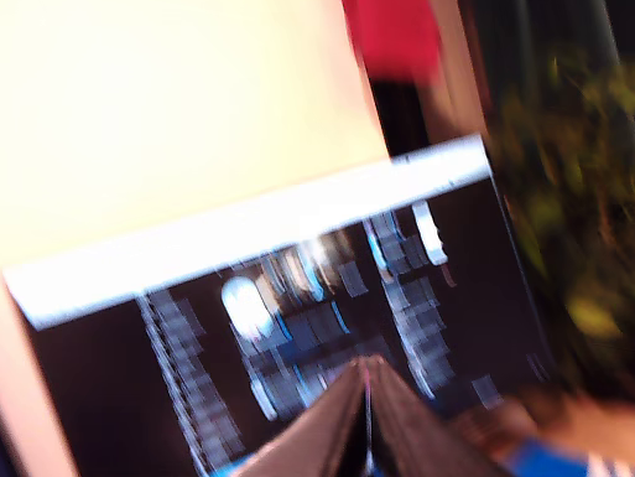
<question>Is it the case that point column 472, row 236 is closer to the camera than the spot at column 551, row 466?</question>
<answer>No</answer>
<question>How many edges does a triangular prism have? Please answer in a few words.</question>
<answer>Nine edges</answer>
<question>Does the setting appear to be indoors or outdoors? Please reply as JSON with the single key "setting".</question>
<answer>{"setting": "indoors"}</answer>
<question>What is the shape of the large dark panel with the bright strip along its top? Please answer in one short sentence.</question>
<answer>The panel is rectangular.</answer>
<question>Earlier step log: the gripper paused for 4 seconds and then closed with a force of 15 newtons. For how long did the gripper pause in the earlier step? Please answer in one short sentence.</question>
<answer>The gripper paused for 4 seconds.</answer>
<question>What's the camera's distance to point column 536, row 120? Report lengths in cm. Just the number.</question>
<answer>80.8</answer>
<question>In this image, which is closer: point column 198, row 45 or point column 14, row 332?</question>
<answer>point column 14, row 332</answer>
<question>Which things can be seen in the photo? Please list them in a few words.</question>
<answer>Dark screen-like panel, leafy foliage, red object, blue objects, dark gripper</answer>
